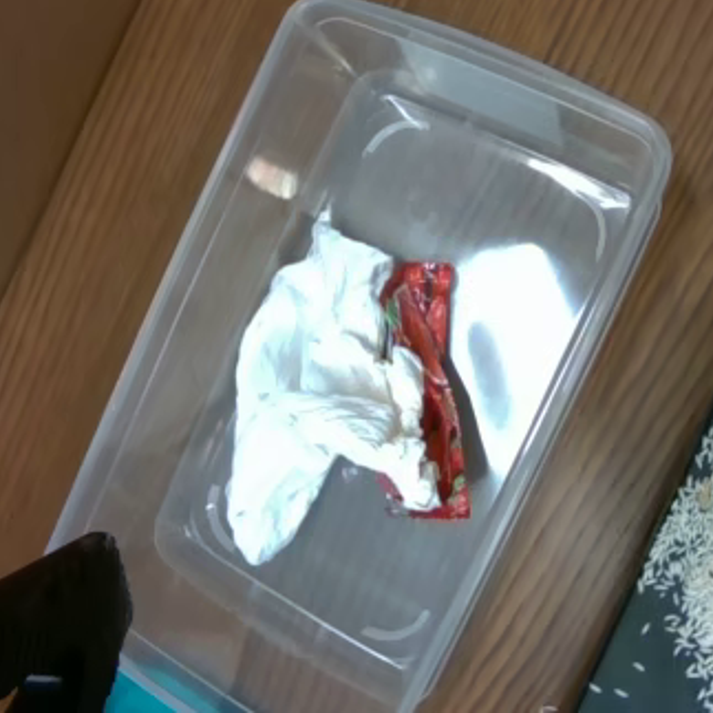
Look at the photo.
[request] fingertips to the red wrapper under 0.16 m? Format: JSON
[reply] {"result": false}
